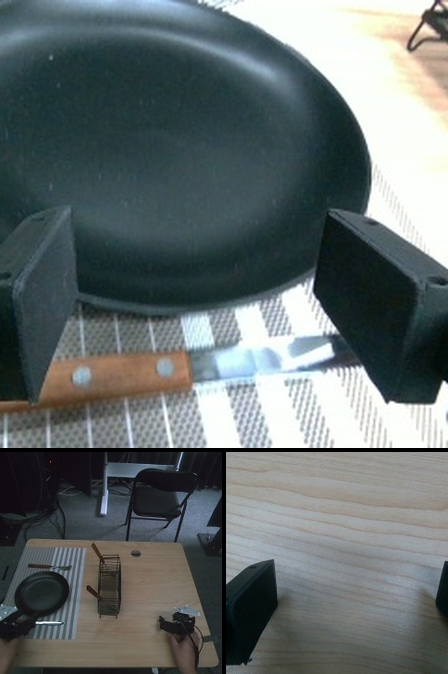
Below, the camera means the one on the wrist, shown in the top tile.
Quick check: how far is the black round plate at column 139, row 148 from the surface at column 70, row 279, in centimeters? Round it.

11 cm.

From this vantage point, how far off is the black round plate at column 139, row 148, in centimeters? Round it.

19 cm.

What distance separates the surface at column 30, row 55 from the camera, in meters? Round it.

0.21 m.

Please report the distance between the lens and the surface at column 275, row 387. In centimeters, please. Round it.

15 cm.

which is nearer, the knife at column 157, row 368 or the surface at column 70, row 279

The surface at column 70, row 279.

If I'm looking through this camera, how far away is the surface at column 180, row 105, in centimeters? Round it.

22 cm.

